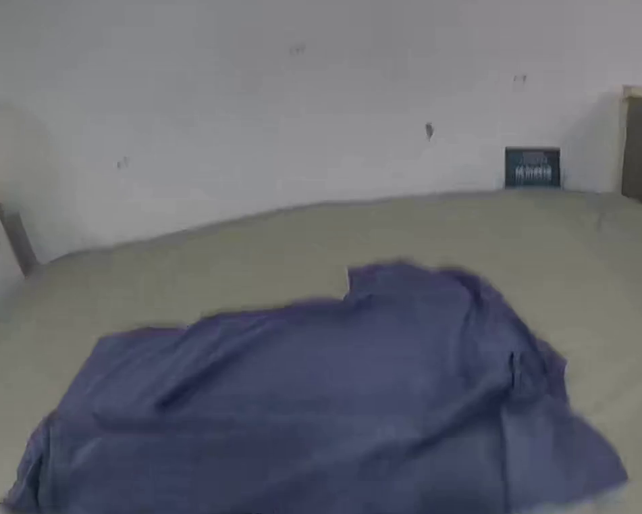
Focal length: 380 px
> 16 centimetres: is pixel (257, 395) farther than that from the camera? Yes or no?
Yes
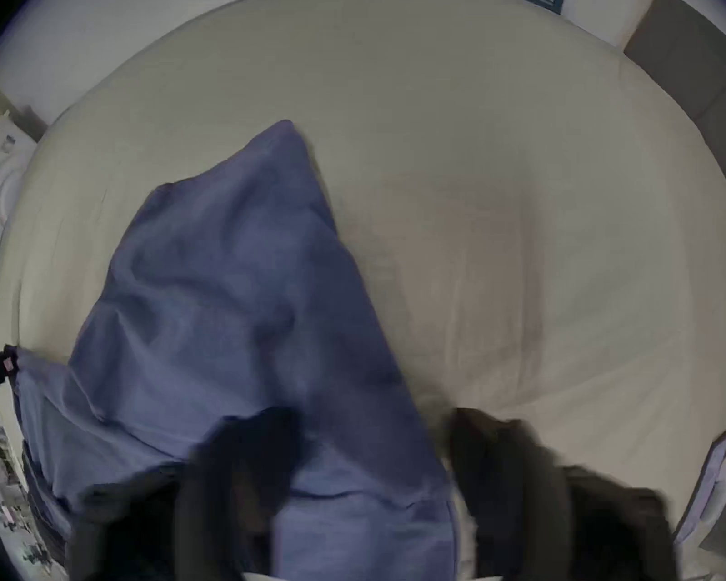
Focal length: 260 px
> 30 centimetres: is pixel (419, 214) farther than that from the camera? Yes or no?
No
